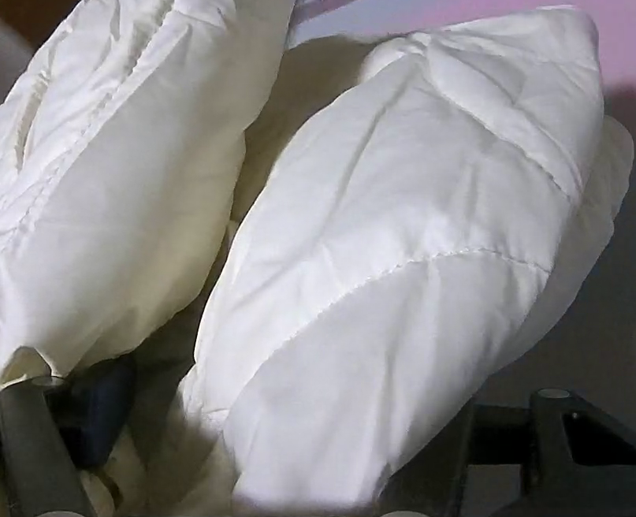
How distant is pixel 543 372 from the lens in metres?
0.217

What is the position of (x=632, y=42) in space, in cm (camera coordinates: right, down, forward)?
(16.8, -10.7, 26.3)

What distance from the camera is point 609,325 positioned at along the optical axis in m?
0.211

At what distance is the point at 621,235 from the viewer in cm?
22.6

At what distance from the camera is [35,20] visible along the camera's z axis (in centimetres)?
218.7

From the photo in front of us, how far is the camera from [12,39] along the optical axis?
2290mm

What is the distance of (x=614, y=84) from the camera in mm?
260

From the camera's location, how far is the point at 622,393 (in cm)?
19.5

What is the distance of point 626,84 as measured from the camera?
256 mm

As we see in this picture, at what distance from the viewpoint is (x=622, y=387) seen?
0.645 ft
